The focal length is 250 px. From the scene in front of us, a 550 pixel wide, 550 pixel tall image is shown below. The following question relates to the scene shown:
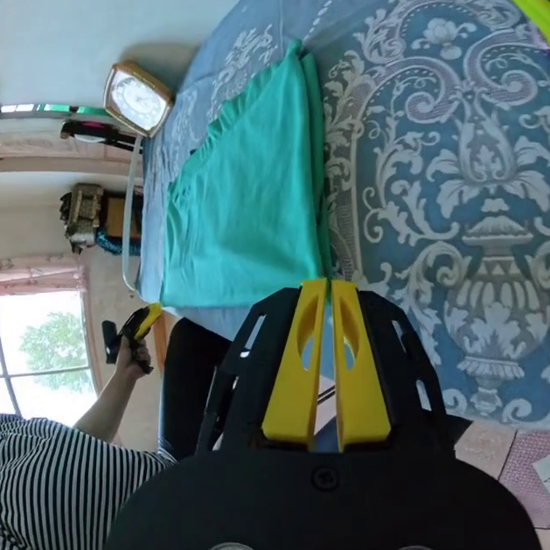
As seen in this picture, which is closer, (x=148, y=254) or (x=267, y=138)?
(x=267, y=138)

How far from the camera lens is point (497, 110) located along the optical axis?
0.436ft

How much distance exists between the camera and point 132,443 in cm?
338.0

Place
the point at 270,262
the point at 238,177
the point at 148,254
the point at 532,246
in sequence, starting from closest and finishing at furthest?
the point at 532,246 → the point at 270,262 → the point at 238,177 → the point at 148,254

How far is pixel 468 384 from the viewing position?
15.5cm

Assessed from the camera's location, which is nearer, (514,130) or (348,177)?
(514,130)

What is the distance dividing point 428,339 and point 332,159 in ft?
0.810

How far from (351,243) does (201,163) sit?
1.877 ft

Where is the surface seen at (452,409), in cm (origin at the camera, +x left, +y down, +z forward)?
(-16.3, 12.8, 16.8)

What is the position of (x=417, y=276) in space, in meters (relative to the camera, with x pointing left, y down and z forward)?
(-0.133, 0.000, 0.204)

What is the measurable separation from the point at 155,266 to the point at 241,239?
938 millimetres

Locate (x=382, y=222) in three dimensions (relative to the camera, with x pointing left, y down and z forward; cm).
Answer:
(-11.1, -5.7, 23.8)

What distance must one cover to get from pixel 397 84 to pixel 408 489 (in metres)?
0.348

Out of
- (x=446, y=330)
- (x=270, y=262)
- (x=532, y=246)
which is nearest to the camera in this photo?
(x=532, y=246)

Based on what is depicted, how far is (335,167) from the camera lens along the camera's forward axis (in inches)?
11.54

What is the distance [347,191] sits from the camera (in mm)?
277

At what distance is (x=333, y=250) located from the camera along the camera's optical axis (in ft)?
0.957

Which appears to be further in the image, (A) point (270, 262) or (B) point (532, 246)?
(A) point (270, 262)

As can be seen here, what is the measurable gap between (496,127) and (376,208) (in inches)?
5.93

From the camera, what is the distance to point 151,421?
3.686m

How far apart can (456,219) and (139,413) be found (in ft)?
15.989

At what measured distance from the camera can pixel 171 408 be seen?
25.37 inches

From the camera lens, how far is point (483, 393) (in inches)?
5.64
